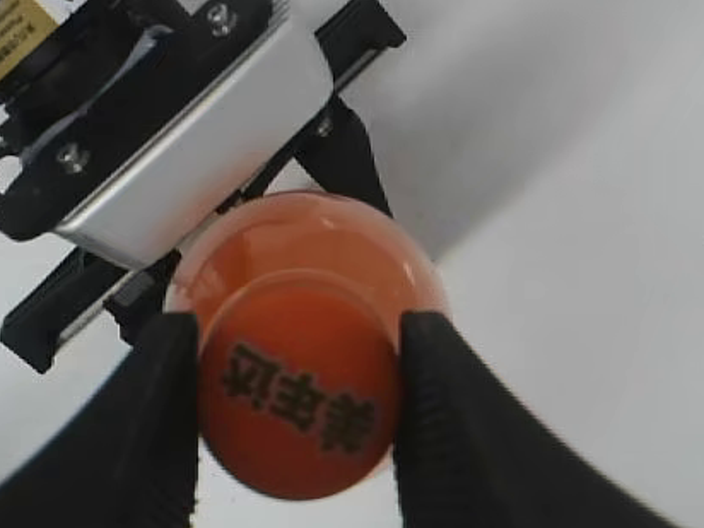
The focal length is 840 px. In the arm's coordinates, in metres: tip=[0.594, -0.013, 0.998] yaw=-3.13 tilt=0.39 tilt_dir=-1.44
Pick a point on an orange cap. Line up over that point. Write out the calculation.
Orange cap: at (301, 393)
Where the gripper would land: (302, 377)
Offset right in the image ≈ 0.000 m
Offset up in the image ≈ 0.000 m
Image right, in the arm's axes = (cos(yaw), sin(yaw)) = (cos(-3.13), sin(-3.13)) = (-1.000, -0.012)
Image up, in the arm's axes = (-sin(yaw), cos(yaw)) = (0.012, -1.000)
Move = offset right × image right + offset up × image up = 0.000 × (-1.000, -0.012) + 0.000 × (0.012, -1.000) = (0.000, 0.000) m
New position = tip + move = (0.594, -0.013) + (0.000, 0.000) = (0.594, -0.013) m
Distance to move = √(0.000² + 0.000²) = 0.000 m
Lined up before moving (within 0.02 m)? 0.000 < 0.02, so yes
